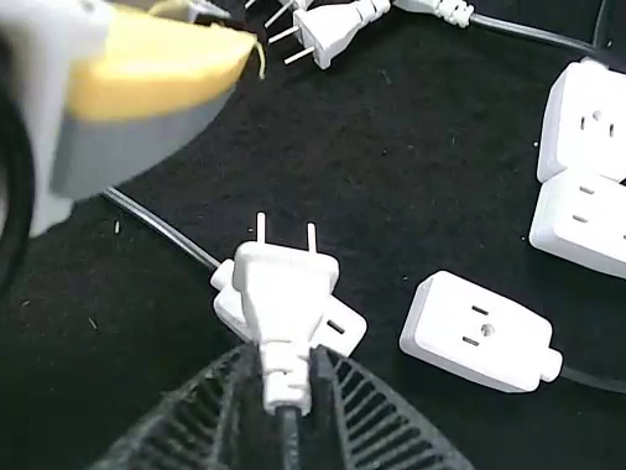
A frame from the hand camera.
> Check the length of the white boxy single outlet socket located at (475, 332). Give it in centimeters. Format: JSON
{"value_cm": 5.8}
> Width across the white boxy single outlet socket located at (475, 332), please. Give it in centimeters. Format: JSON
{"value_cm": 3.2}
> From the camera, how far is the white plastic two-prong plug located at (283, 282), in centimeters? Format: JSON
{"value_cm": 12.7}
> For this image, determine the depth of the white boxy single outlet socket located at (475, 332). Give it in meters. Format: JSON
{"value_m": 0.197}
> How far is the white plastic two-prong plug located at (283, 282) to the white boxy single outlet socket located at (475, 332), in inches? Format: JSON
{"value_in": 3.8}
